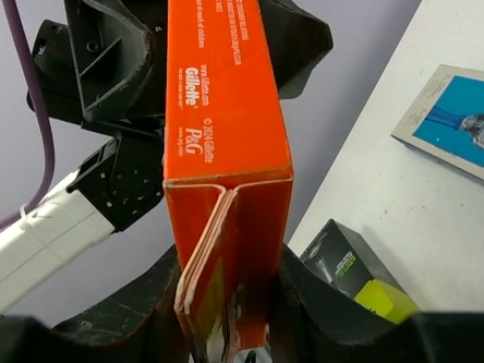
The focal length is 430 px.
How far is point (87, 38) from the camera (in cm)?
24.1
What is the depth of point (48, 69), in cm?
31.0
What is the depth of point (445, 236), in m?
0.480
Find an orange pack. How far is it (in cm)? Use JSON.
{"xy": [228, 164], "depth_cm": 7.9}
